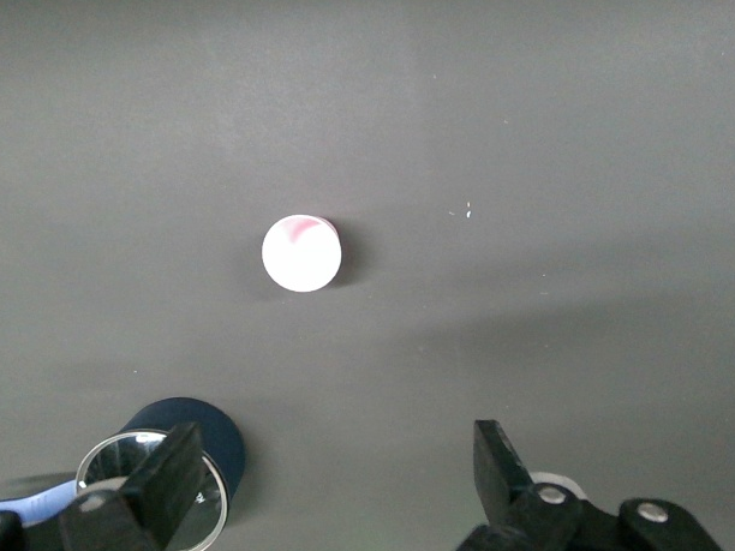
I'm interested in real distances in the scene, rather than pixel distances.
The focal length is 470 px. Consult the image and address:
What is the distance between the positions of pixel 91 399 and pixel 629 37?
28.95 inches

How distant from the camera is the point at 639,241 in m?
0.508

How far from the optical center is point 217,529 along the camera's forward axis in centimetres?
51.8

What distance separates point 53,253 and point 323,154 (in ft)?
1.109

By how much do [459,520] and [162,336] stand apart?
1.445 feet

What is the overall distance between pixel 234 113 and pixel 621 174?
0.418 meters

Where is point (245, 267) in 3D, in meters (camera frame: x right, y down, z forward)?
(-0.140, -0.010, 0.534)

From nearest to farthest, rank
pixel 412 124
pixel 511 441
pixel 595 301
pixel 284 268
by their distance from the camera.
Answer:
pixel 284 268
pixel 412 124
pixel 595 301
pixel 511 441

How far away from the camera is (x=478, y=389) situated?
0.556 meters

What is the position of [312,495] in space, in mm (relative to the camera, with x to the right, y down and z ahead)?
(-71, 284, 599)

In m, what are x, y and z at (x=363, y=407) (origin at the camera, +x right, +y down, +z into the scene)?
(-0.005, 0.161, 0.567)

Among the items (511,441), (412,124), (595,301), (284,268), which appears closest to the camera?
(284,268)

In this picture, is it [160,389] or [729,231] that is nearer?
[729,231]

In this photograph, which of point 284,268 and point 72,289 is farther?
point 72,289

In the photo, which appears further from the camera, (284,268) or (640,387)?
(640,387)

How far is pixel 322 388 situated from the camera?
1.851ft

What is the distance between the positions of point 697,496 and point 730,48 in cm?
51.7

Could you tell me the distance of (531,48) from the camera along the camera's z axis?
0.469 metres

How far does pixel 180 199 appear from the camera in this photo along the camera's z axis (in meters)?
0.519

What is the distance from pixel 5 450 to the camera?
0.602 metres

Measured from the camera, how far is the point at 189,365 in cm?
56.4

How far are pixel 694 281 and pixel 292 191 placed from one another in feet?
1.507

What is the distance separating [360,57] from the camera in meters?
0.478
